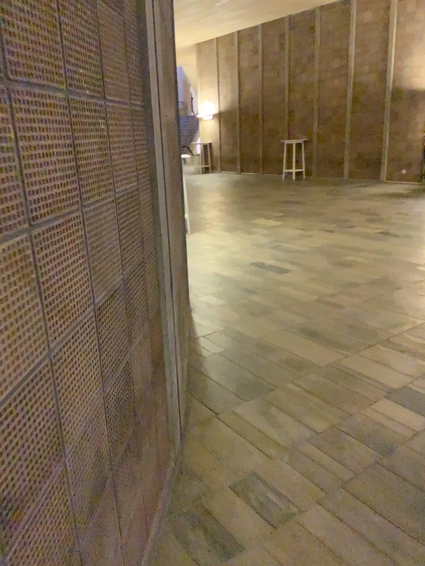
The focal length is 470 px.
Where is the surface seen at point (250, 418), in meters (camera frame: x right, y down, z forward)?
(0.21, 0.76, 2.54)

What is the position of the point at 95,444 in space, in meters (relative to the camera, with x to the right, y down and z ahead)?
(-0.29, 0.42, 1.19)

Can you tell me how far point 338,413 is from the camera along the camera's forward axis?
2541 millimetres

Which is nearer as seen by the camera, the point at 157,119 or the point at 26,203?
the point at 26,203

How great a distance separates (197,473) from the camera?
2.13 m

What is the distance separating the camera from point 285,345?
338 cm

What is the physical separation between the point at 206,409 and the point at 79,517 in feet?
5.25

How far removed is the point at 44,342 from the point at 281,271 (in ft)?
13.8

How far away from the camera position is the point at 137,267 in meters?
1.58

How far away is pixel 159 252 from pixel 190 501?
1.05m

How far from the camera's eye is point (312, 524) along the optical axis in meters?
1.84

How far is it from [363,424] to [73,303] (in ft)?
6.21

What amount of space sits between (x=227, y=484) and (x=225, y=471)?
9cm

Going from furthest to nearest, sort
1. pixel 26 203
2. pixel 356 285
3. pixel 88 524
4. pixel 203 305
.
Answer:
1. pixel 356 285
2. pixel 203 305
3. pixel 88 524
4. pixel 26 203

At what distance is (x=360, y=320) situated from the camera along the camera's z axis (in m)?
3.75

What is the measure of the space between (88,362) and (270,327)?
104 inches

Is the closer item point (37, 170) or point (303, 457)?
point (37, 170)

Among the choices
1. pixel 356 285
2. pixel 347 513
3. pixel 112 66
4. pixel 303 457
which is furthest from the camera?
pixel 356 285

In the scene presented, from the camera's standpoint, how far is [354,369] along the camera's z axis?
3000 mm

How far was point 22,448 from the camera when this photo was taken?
836 mm

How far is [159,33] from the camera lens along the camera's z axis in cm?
178

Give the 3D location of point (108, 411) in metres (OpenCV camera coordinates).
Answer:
(-0.28, 0.37, 1.29)

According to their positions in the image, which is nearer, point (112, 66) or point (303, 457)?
point (112, 66)
